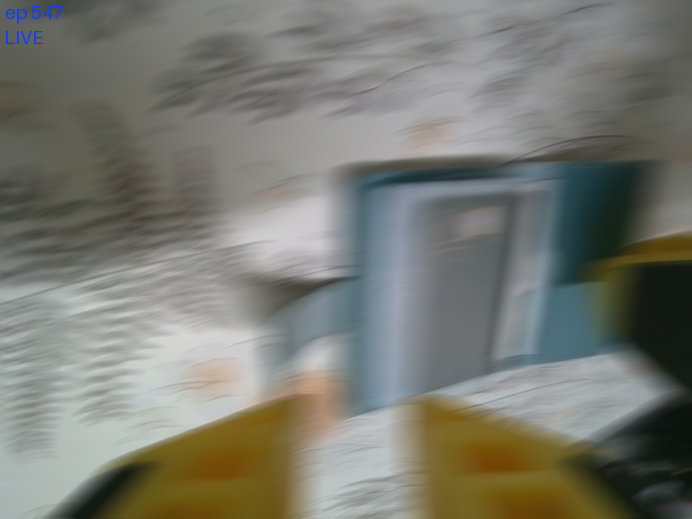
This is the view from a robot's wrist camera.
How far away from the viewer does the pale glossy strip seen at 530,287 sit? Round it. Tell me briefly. 0.19 m, roughly.
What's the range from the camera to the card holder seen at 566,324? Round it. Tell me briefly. Somewhere near 0.21 m.
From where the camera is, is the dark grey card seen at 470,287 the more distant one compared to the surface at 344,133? yes
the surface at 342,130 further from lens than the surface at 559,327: no
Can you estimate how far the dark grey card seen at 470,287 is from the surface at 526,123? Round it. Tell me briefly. About 0.07 m, straight-line.
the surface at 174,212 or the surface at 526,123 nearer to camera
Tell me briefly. The surface at 174,212, it seems.
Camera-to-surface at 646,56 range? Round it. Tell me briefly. 0.20 m, roughly.
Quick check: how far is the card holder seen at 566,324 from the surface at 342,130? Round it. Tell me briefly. Close to 0.15 m.
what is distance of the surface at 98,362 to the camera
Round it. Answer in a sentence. It's 0.13 m away.
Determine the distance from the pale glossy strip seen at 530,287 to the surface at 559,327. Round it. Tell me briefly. About 0.03 m, straight-line.
